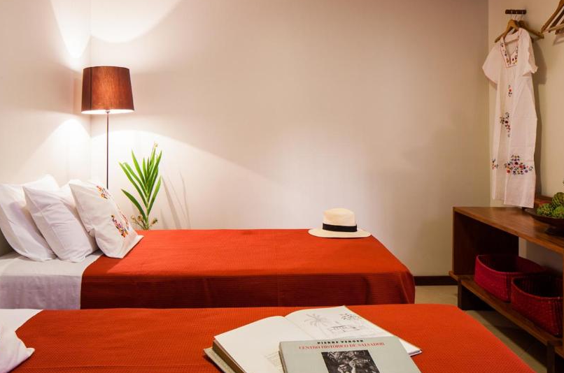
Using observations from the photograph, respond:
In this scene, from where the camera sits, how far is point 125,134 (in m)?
3.72

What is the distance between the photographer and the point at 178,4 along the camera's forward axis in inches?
145

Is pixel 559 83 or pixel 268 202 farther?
pixel 268 202

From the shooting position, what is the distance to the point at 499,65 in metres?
3.44

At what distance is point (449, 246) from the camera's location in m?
3.94

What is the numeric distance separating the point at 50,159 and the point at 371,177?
2420mm

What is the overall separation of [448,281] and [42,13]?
3.62 meters

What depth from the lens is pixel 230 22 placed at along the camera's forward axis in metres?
3.71

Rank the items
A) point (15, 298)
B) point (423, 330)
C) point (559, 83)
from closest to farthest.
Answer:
point (423, 330)
point (15, 298)
point (559, 83)

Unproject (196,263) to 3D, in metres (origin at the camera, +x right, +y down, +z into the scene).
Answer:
(-0.42, 0.38, 2.26)

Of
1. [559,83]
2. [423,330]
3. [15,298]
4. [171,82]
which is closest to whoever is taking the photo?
[423,330]

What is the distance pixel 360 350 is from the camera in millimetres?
1178

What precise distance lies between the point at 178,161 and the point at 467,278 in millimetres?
2362

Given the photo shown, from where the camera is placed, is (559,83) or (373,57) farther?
(373,57)

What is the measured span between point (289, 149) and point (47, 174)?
183cm

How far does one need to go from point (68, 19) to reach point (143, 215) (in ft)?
5.05

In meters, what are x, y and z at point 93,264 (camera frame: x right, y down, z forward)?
(-0.92, 0.38, 2.22)

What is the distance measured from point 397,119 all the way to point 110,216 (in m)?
2.42

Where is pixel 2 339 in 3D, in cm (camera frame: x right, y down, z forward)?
(-72, 40, 116)

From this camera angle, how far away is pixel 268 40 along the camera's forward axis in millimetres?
3736

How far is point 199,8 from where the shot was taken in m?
3.68

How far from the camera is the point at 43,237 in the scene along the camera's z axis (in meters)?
2.31

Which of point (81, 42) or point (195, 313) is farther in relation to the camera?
point (81, 42)
